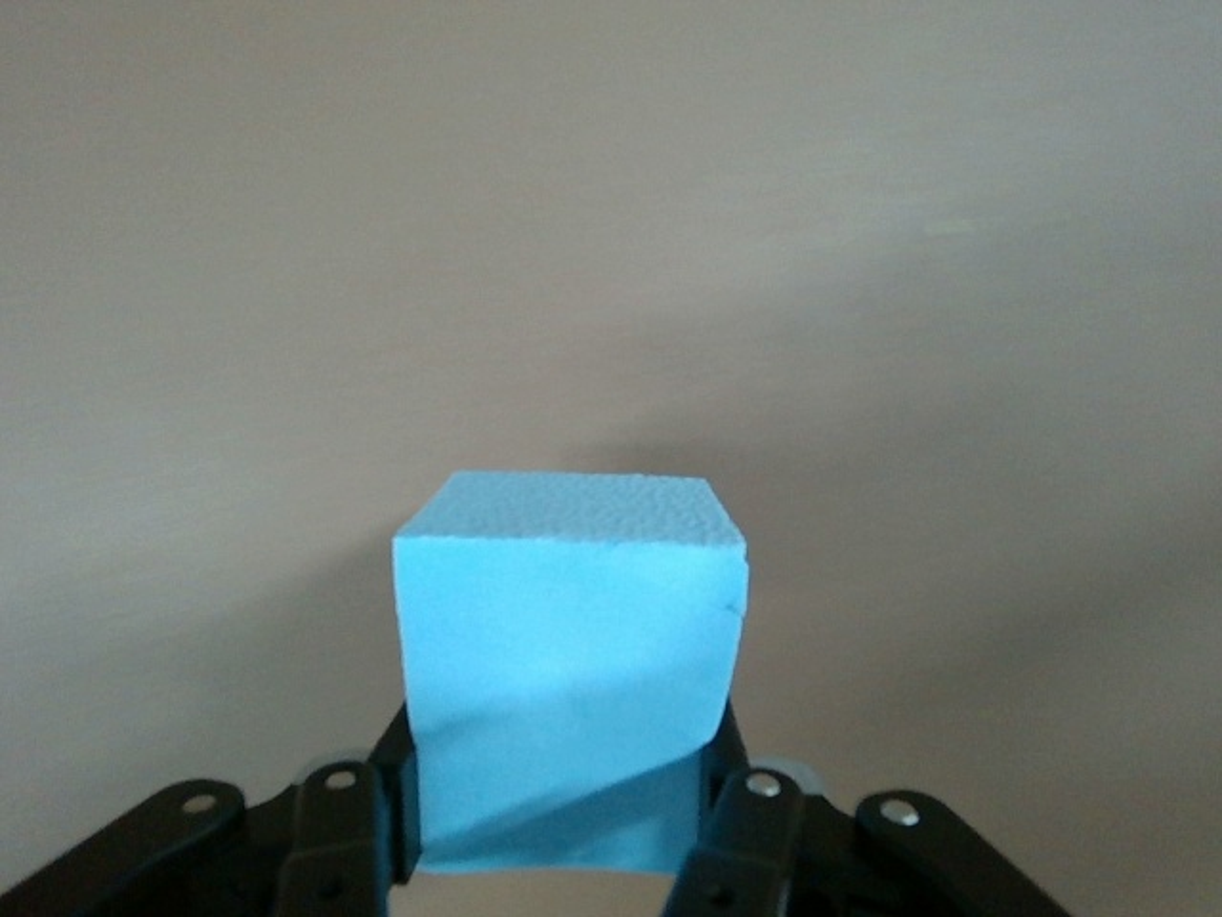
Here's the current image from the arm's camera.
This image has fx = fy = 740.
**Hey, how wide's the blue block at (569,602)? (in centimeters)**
5.1

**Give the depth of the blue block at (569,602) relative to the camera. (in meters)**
0.112

